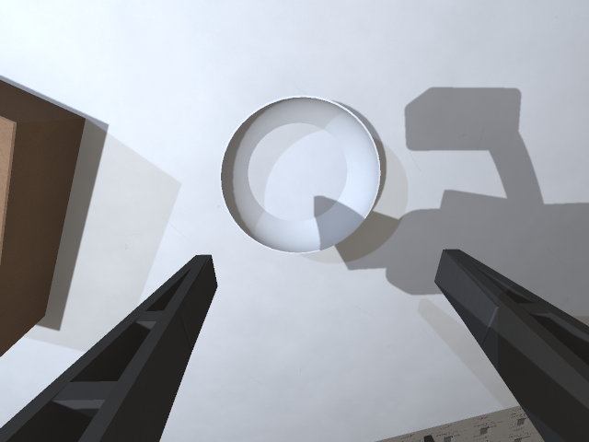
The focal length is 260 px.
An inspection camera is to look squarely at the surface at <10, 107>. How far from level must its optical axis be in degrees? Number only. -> 0
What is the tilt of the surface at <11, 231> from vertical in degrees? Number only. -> 0
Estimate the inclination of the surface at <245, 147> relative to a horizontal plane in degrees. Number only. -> 43
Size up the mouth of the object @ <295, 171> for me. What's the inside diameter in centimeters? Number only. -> 11.4
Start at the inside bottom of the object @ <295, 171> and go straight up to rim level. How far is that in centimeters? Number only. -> 2.5
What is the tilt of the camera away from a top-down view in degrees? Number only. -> 24
